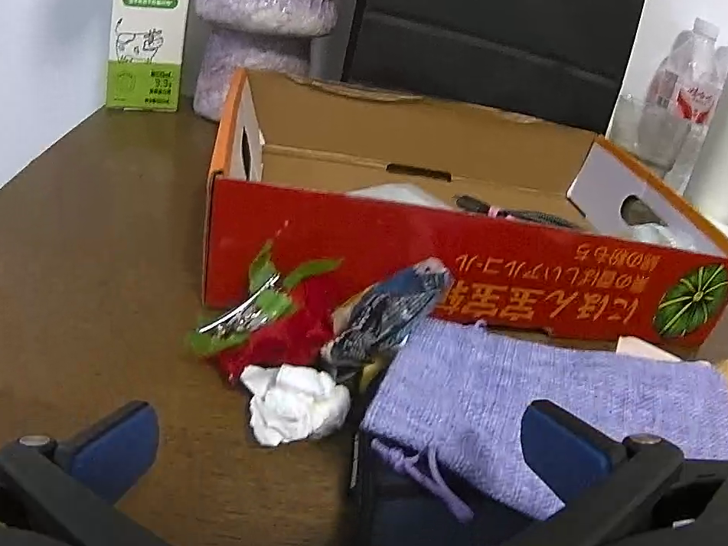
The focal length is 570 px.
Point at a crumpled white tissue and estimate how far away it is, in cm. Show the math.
Pixel: (298, 401)
Edge pixels: (249, 408), (347, 391)
Size in the image = √((347 − 249)² + (408 − 391)²) = 99 px
Real size ≈ 3.9 cm
Depth = focal length × real size / size in the image = 570 × 3.9 / 99 = 22.5 cm
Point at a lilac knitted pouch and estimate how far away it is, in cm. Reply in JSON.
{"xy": [550, 372], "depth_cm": 21.0}
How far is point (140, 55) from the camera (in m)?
0.49
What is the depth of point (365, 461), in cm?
18.2
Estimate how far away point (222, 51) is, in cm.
48.7
